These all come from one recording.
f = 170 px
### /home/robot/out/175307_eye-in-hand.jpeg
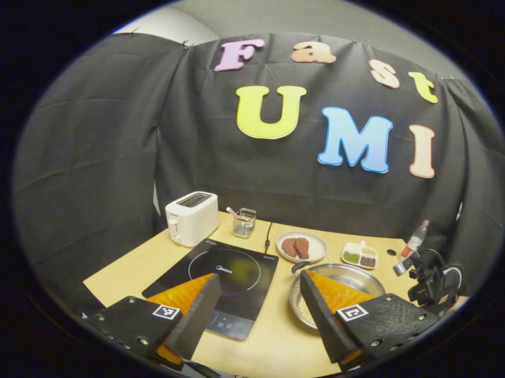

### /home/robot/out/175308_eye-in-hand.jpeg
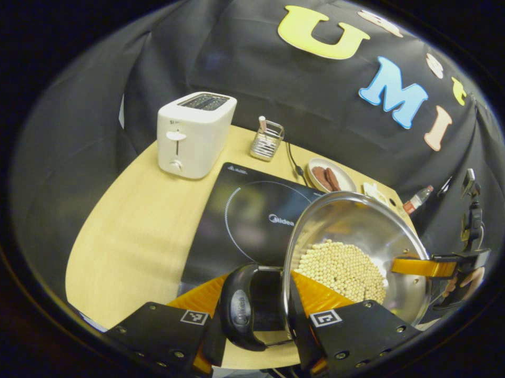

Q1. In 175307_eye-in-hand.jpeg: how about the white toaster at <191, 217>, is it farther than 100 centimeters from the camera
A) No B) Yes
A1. A) No

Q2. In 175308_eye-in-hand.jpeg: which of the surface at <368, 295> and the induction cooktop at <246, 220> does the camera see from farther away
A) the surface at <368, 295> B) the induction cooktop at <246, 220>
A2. B) the induction cooktop at <246, 220>

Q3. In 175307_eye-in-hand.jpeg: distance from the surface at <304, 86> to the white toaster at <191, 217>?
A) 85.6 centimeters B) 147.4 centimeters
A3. A) 85.6 centimeters

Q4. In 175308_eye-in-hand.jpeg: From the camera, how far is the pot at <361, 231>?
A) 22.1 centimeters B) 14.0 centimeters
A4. A) 22.1 centimeters

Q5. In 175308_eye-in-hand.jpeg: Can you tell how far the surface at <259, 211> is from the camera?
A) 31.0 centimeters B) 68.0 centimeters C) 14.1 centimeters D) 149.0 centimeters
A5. A) 31.0 centimeters

